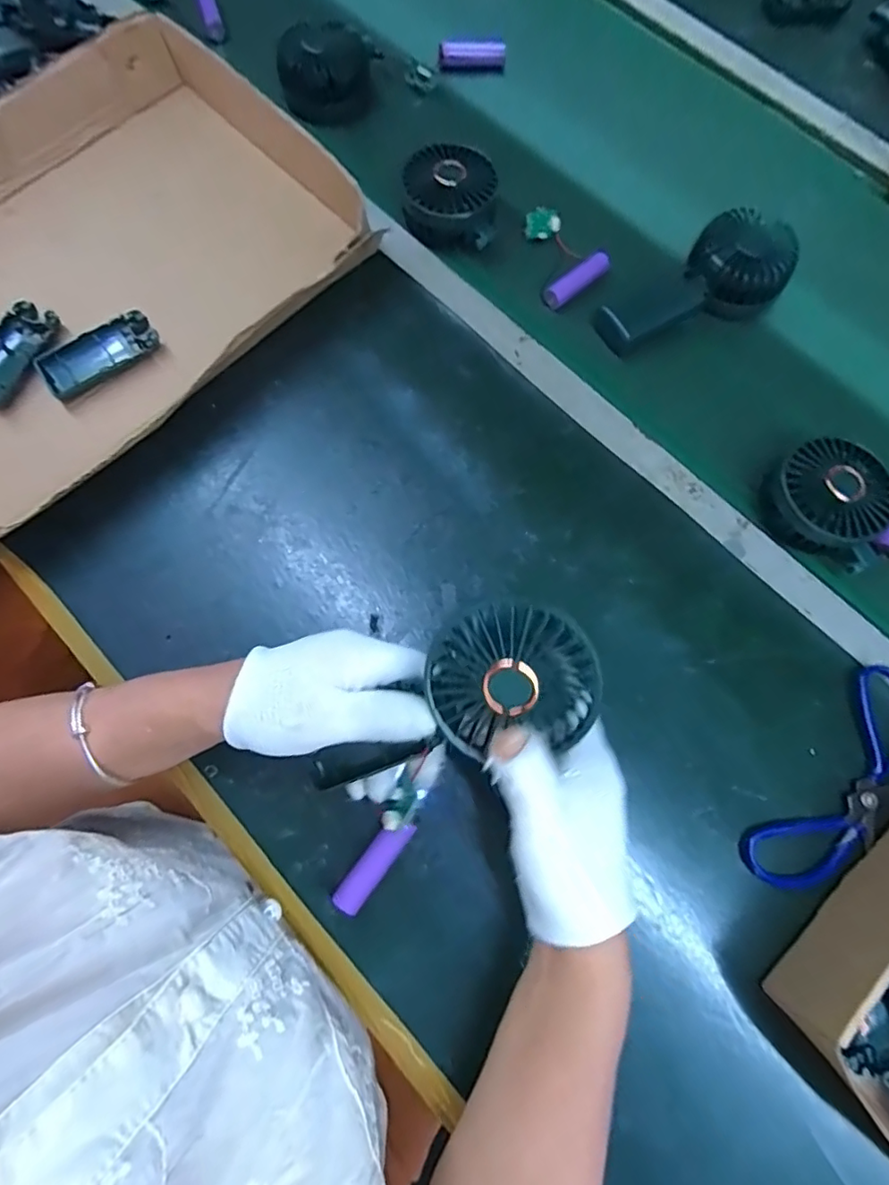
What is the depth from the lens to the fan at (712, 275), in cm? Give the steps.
Edge pixels: (618, 356), (787, 225)
Real span across the view ~ 18.5 cm
Span in pixels = sqrt((787 - 618)**2 + (356 - 225)**2) = 214 px
Focal length ~ 550 px
Distance = focal length * real span / span in pixels = 550 * 18.5 / 214 = 47.5 cm
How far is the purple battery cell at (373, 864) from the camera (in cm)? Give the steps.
Edge pixels: (410, 823), (343, 914)
Real span across the view ~ 7.3 cm
Span in pixels = sqrt((410 - 343)**2 + (914 - 823)**2) = 113 px
Distance = focal length * real span / span in pixels = 550 * 7.3 / 113 = 35.5 cm
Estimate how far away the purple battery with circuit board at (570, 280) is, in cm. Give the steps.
Edge pixels: (525, 215), (586, 289)
Real span across the view ~ 8.7 cm
Span in pixels = sqrt((586 - 525)**2 + (289 - 215)**2) = 96 px
Distance = focal length * real span / span in pixels = 550 * 8.7 / 96 = 49.8 cm
